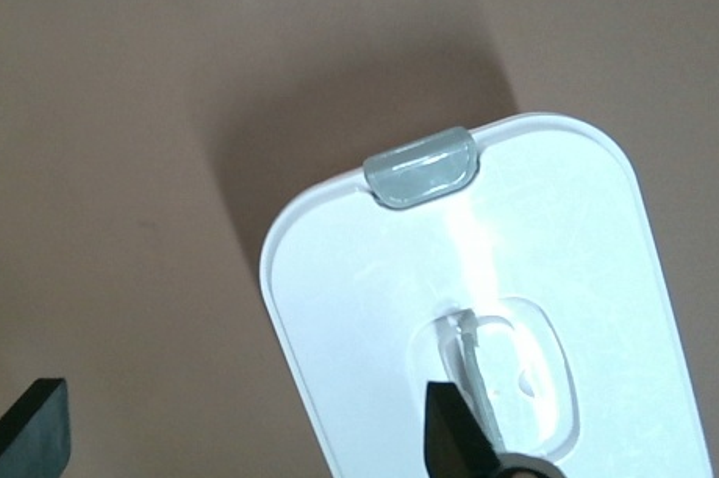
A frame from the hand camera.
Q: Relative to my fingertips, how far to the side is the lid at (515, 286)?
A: 15.3 cm right
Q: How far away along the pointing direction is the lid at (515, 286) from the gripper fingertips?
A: 21.0 cm
